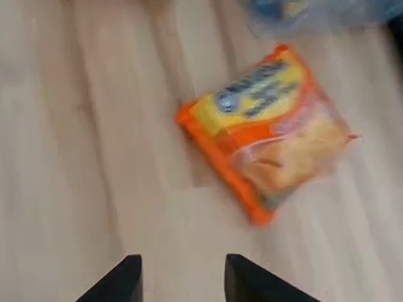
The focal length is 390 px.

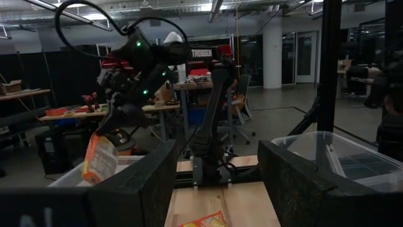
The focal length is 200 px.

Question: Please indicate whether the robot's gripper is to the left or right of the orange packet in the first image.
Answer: left

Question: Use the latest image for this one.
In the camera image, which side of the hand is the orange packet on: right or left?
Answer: left

